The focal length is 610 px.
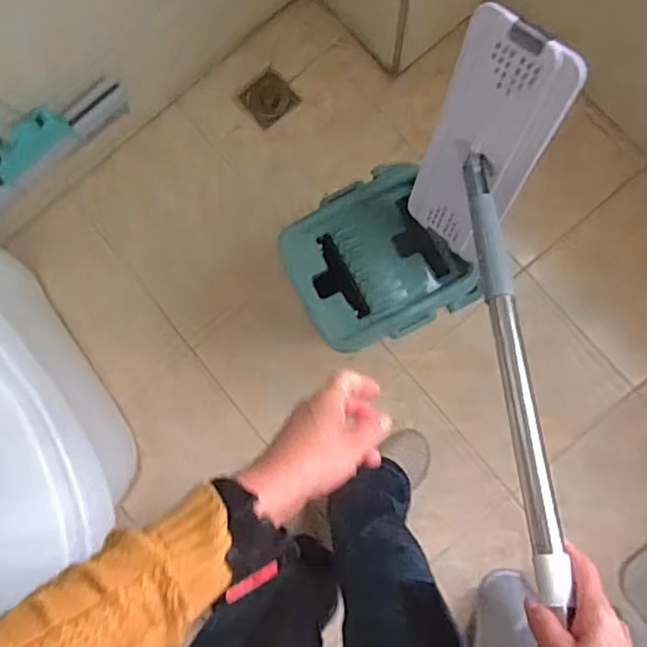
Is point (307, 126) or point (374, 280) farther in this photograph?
point (307, 126)

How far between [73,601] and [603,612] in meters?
0.351

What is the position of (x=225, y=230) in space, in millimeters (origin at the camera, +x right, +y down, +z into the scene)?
(-195, -185, 1182)

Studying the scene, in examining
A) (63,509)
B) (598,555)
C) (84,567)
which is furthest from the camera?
(598,555)

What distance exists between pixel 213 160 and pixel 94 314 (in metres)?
0.387

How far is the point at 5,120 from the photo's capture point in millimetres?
866

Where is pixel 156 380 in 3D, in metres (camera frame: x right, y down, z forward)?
(-0.326, 0.109, 1.176)

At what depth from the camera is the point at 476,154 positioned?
2.120ft

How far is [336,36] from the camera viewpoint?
1224 mm

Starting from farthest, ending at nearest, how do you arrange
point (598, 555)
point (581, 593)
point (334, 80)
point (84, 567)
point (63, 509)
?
point (334, 80), point (598, 555), point (63, 509), point (581, 593), point (84, 567)

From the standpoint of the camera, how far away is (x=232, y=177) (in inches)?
46.81

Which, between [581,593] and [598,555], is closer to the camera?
[581,593]

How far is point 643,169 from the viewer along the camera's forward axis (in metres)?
1.121

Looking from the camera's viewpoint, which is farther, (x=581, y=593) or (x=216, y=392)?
(x=216, y=392)

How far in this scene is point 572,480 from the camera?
43.22 inches

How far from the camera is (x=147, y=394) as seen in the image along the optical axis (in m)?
1.173

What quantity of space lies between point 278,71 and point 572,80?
32.68 inches

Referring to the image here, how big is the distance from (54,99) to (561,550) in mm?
915

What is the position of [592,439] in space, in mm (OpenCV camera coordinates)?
(468, 200, 1105)

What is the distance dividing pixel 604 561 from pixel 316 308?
685 mm

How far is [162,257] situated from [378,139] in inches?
19.24

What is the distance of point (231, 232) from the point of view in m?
1.181

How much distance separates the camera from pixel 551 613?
0.463 metres
